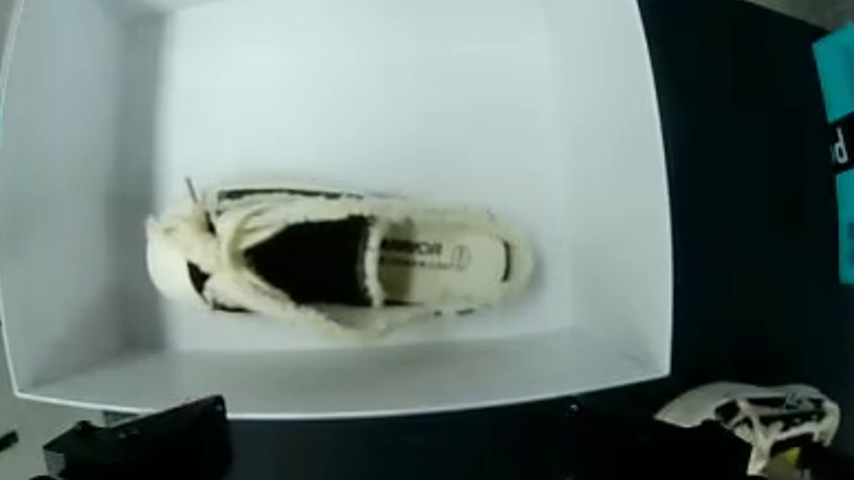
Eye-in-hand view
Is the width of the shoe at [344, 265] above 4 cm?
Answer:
yes
